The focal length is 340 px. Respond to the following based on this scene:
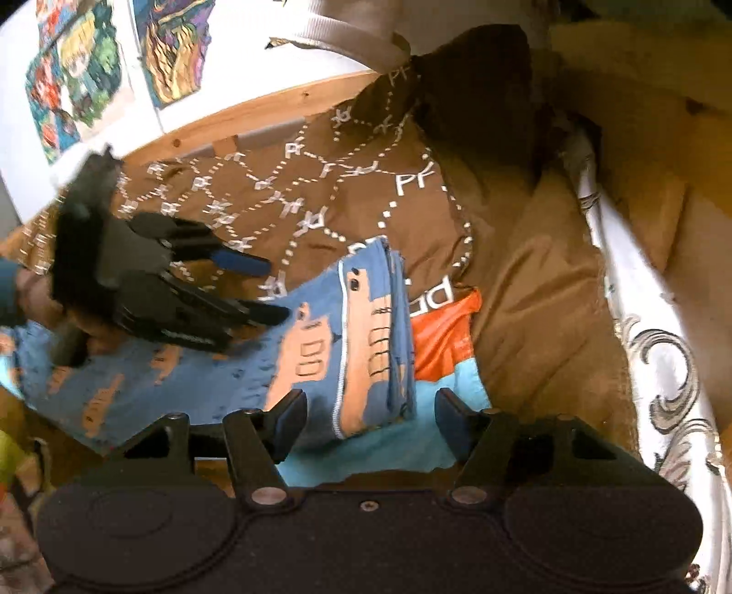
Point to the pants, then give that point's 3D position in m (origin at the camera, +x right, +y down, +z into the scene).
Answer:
(293, 360), at (-0.050, 0.028, 0.216)

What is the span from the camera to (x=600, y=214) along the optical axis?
0.694 feet

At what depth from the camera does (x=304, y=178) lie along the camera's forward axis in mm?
401

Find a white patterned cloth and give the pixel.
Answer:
[659, 347]

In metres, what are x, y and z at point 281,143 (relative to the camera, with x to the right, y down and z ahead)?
(-0.145, -0.280, 0.490)

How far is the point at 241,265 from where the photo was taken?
11.20 inches

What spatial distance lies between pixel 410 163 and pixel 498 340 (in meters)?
0.165

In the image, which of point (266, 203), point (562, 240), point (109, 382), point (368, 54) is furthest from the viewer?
point (266, 203)

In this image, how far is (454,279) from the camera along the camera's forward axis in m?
0.209

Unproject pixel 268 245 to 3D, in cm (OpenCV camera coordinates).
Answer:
(-10.1, -7.0, 32.2)

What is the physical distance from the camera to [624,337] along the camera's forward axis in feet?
0.531

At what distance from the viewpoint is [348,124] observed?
1.249ft

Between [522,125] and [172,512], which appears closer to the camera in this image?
[172,512]

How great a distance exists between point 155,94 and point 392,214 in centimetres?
66.9

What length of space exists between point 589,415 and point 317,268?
0.725 feet

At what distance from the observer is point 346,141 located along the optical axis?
386 millimetres

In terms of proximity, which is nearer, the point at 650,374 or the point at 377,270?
the point at 650,374

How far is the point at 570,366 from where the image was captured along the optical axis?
13.4 cm

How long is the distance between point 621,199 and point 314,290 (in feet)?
0.869
